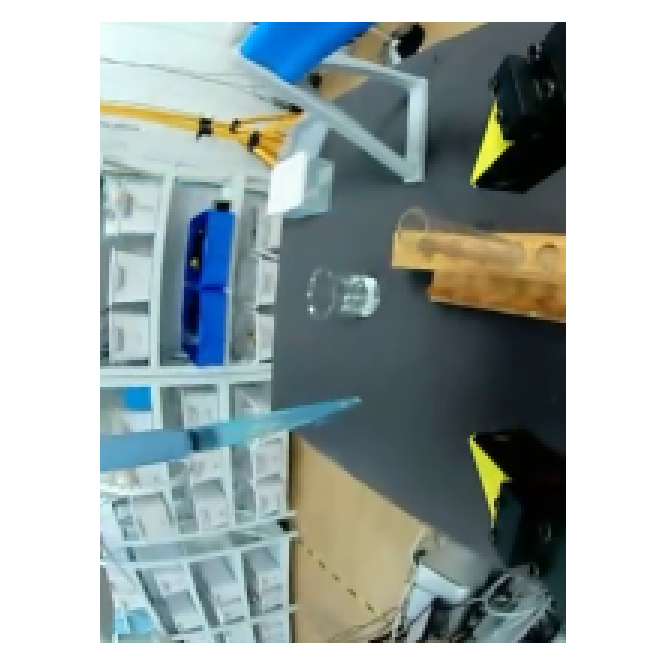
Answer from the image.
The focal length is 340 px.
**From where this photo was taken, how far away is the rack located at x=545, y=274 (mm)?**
208

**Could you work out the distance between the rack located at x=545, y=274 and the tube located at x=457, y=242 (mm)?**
80

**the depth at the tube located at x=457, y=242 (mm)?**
192

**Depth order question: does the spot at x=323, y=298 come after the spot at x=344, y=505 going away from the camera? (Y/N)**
N

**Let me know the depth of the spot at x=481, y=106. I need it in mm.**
313

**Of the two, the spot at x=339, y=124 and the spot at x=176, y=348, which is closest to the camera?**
spot at x=339, y=124

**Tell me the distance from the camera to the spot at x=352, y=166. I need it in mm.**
527

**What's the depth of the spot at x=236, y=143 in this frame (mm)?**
2119

